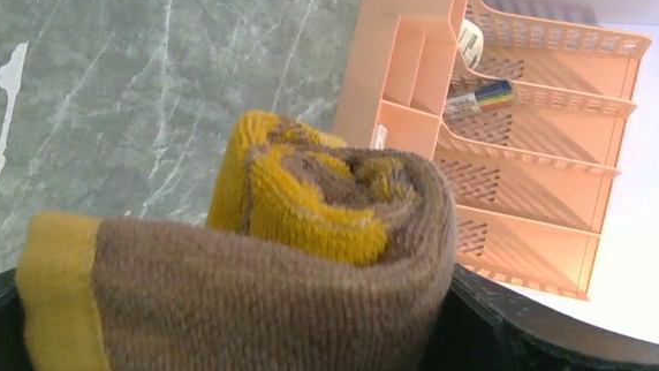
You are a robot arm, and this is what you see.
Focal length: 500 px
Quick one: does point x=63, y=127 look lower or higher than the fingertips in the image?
Higher
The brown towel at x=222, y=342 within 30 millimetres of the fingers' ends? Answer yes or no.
No
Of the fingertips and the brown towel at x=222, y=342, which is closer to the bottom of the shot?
The brown towel at x=222, y=342
